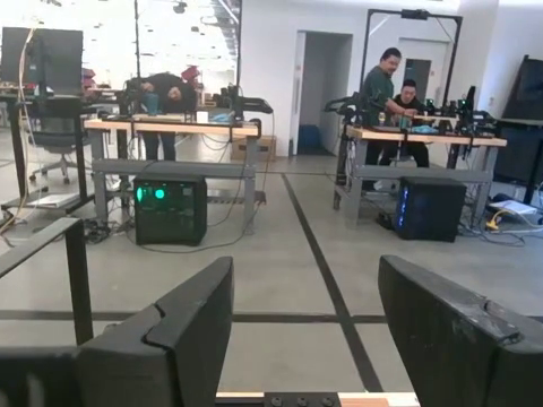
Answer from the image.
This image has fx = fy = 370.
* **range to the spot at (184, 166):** 2.57 m
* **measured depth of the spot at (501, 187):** 3.92 m
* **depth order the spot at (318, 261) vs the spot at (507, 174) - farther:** The spot at (507, 174)
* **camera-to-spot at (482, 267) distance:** 2.57 m
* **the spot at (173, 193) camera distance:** 2.49 m
